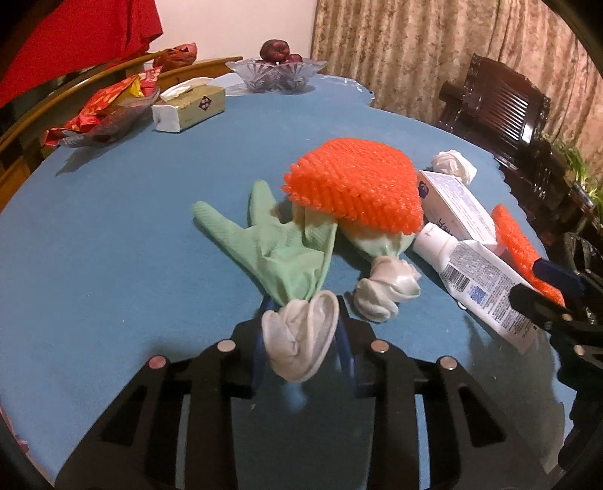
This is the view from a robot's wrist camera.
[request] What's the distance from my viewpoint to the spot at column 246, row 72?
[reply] 43.6 cm
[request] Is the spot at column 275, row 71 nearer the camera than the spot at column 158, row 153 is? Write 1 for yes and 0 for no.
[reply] 0
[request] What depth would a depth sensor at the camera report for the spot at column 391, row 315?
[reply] 12.8 cm
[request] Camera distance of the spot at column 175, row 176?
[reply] 22.8 cm
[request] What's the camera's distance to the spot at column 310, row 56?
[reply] 184.6 cm
